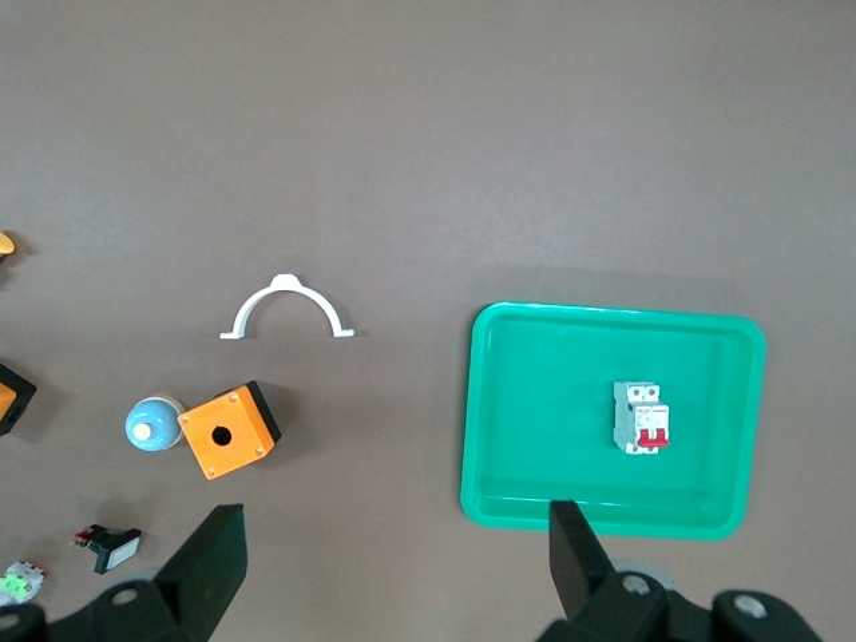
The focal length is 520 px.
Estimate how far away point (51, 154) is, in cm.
58.5
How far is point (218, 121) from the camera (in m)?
0.58
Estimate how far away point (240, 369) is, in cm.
60.9
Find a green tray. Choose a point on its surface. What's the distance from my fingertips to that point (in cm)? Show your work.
Where the fingertips would meet: at (397, 511), depth ≈ 16.4 cm
Green tray: at (545, 361), depth ≈ 60.6 cm
Forward = object depth - fingertip depth = 60.6 - 16.4 = 44.2 cm
Right of the fingertips ≈ 14.4 cm
Down from the fingertips ≈ -1.5 cm
Distance = √(forward² + right² + down²) = √(44.2² + 14.4² + (-1.5)²) = 46.5 cm
